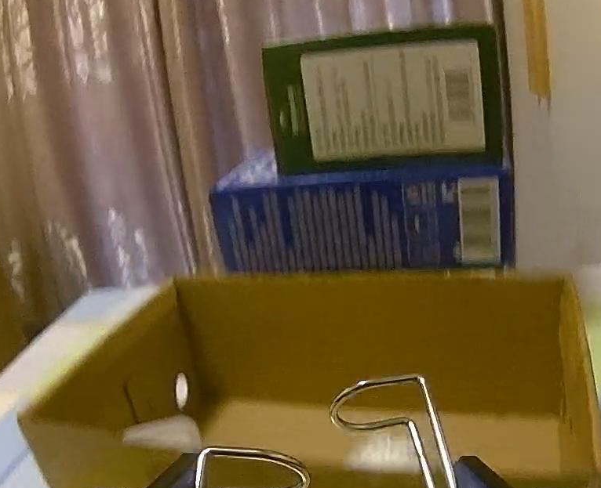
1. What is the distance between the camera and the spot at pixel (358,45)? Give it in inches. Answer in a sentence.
The range from the camera to the spot at pixel (358,45) is 18.9 in.
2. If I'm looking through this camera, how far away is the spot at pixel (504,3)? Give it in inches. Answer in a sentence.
As far as I can tell, the spot at pixel (504,3) is 50.7 in from the camera.
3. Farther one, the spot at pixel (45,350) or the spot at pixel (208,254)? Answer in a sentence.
Between the spot at pixel (208,254) and the spot at pixel (45,350), the one that lies farther from the camera is the spot at pixel (208,254).
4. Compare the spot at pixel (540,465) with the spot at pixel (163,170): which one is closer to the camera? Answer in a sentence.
Depth-wise, of the spot at pixel (540,465) and the spot at pixel (163,170), the nearer is the spot at pixel (540,465).
